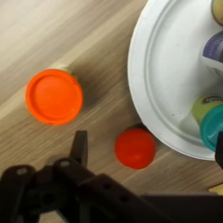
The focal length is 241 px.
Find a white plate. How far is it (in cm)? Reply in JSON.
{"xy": [172, 68], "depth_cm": 25.7}
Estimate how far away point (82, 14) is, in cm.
24.3
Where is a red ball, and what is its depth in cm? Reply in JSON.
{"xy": [134, 148], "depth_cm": 24.4}
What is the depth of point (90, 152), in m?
0.292
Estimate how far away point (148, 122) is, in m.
0.256
